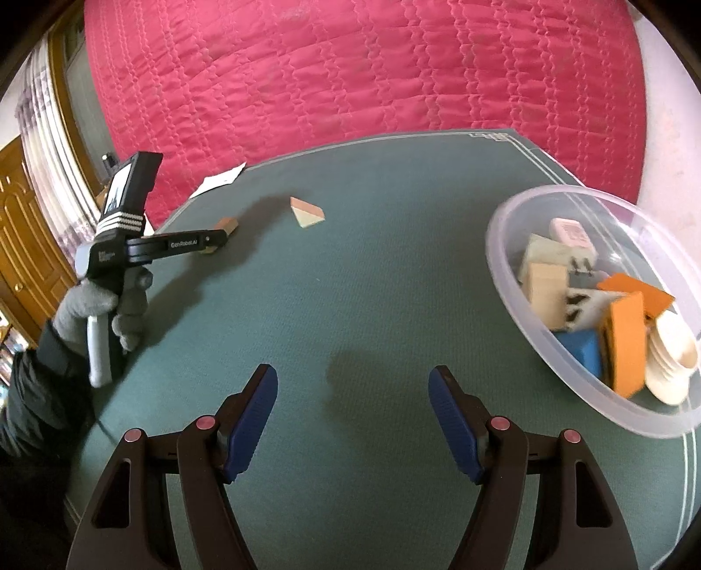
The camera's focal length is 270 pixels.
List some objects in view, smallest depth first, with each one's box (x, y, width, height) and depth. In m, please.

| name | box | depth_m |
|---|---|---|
| beige wooden block | [523, 263, 45, 67] | 0.129 |
| triangular wooden block | [290, 197, 35, 31] | 0.276 |
| white paper | [189, 162, 57, 37] | 0.563 |

